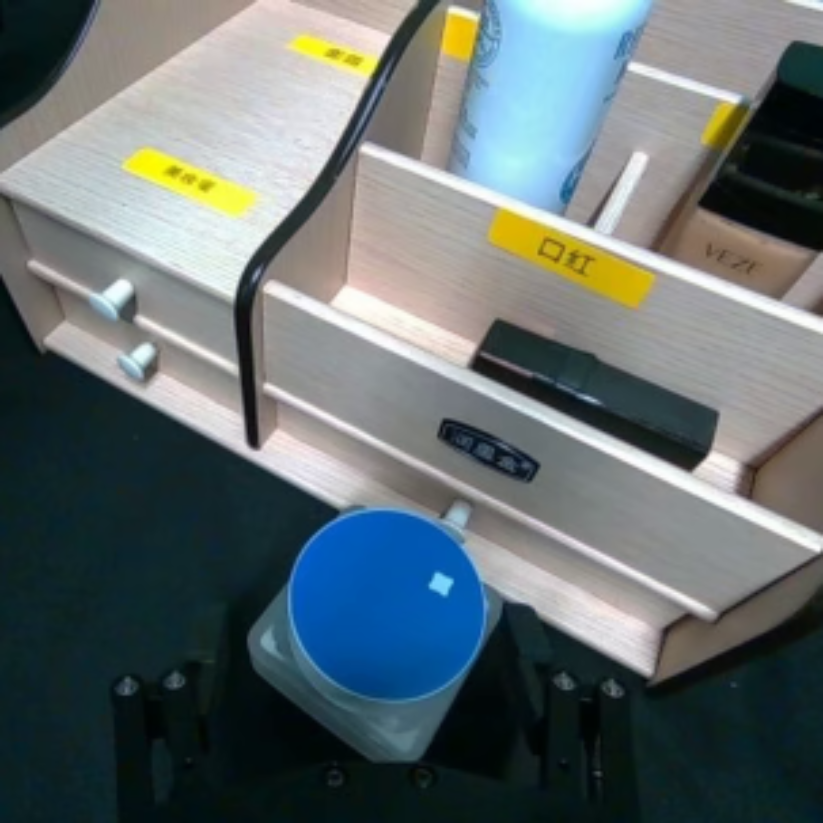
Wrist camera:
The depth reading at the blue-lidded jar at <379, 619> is 7.0 inches.
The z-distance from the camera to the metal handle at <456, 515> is 9.1 inches.
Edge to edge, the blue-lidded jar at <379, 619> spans 2.1 inches.
